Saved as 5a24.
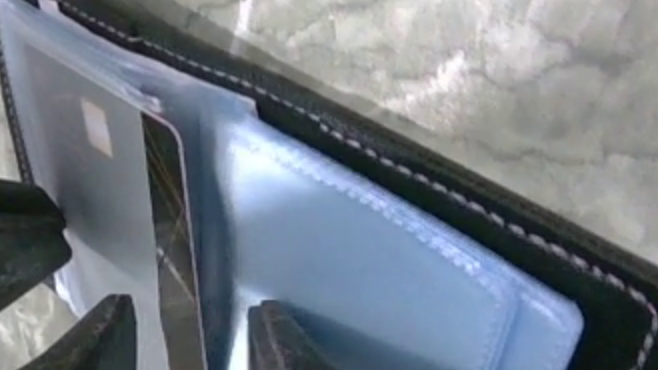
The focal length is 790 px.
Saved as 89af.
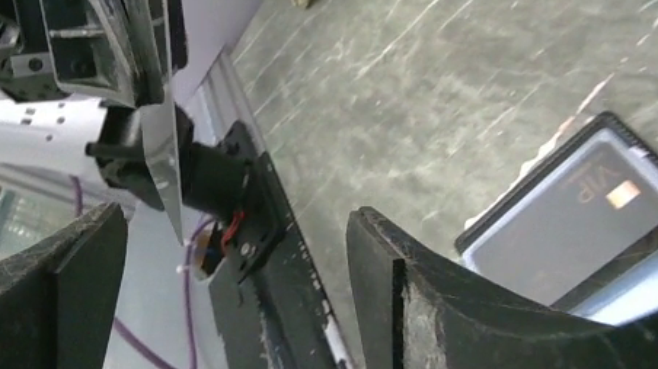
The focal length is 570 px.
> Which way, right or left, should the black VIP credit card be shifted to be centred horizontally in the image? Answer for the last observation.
left
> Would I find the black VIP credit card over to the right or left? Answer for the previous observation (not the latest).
left
